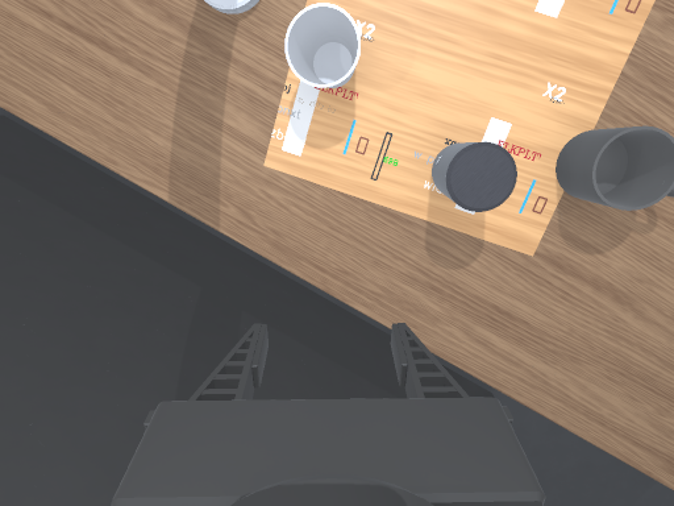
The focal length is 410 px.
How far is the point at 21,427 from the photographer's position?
1.593ft

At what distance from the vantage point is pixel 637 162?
45.8 centimetres

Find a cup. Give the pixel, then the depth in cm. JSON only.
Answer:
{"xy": [323, 45], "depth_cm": 47.8}

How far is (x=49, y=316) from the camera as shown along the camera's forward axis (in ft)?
2.15

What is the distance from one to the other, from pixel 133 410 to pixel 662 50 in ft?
2.63

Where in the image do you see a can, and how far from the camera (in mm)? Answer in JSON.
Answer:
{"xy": [475, 174], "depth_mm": 385}

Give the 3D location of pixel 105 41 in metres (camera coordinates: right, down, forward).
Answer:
(-0.289, -0.264, 0.508)

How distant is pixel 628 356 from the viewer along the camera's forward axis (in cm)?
54.0

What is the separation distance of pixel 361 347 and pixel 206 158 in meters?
0.75

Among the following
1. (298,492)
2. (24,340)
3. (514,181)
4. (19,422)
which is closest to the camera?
(298,492)

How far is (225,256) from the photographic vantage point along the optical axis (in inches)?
46.74

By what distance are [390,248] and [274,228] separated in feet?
0.52

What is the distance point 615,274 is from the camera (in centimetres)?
51.5

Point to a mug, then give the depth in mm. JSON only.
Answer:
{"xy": [620, 168], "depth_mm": 479}

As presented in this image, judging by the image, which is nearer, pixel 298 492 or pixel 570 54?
pixel 298 492

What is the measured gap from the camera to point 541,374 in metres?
0.56

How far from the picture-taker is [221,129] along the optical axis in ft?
1.71

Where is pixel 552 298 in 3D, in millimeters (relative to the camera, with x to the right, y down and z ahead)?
(281, 59, 531)

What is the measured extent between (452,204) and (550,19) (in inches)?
8.97

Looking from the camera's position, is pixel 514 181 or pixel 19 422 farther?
pixel 19 422
